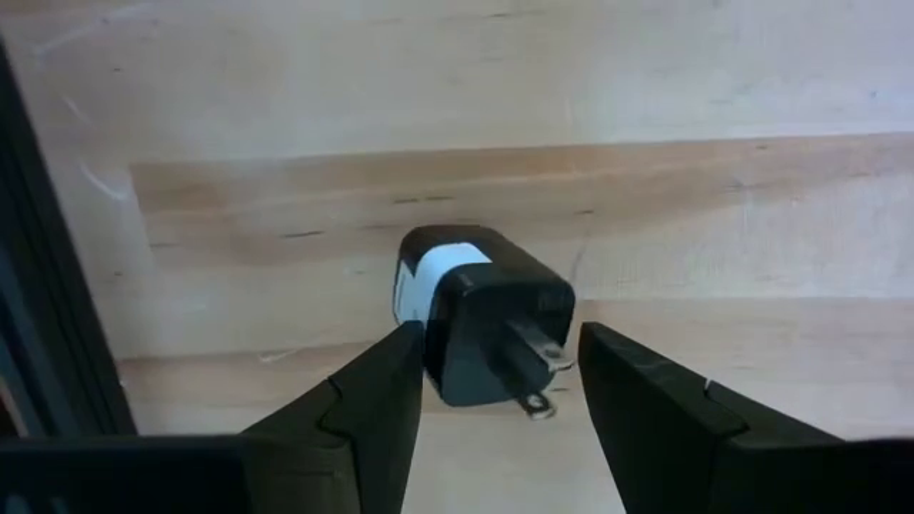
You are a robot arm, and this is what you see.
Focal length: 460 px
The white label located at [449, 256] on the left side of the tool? Yes
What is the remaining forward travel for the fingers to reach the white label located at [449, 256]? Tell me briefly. About 1.2 cm along the axis.
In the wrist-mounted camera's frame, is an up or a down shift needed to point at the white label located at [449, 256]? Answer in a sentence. Go up.
